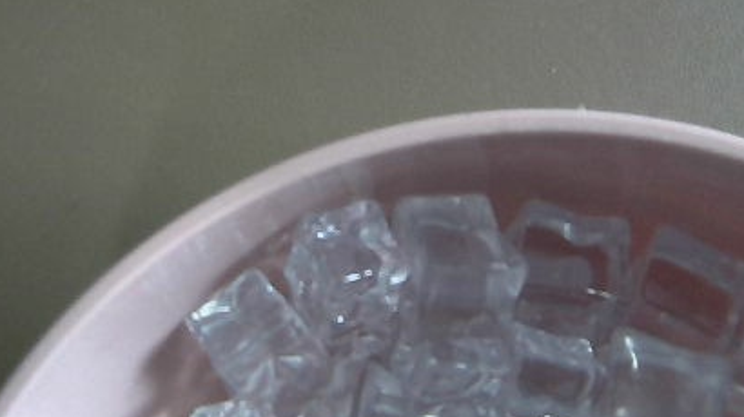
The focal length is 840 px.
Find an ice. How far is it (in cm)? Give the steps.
Location: (695, 292)
Edges: (671, 342), (714, 248)
Apparent size = √((714 − 671)² + (342 − 248)²) = 103 px
Real size ≈ 2.1 cm
Distance from the camera = focal length × real size / apparent size = 840 × 2.1 / 103 = 17.1 cm
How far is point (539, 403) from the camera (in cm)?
16.8
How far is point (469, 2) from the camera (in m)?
0.23
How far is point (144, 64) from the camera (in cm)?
23.2
